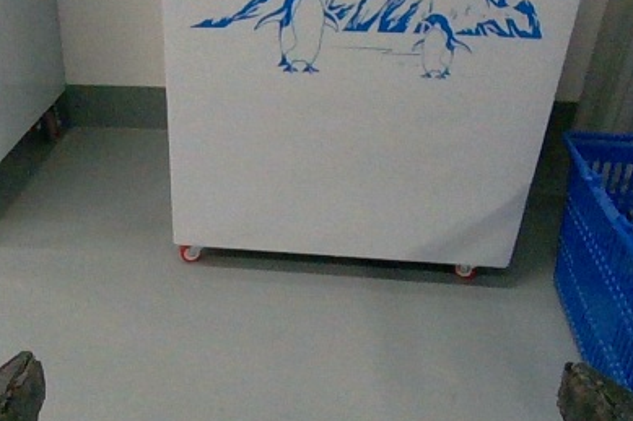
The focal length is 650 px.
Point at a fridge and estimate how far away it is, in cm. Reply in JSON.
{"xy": [370, 4], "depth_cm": 78.9}
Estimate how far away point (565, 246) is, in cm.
84.0
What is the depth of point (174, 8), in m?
0.820
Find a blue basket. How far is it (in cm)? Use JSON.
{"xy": [624, 264], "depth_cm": 73.8}
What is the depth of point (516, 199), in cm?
90.5
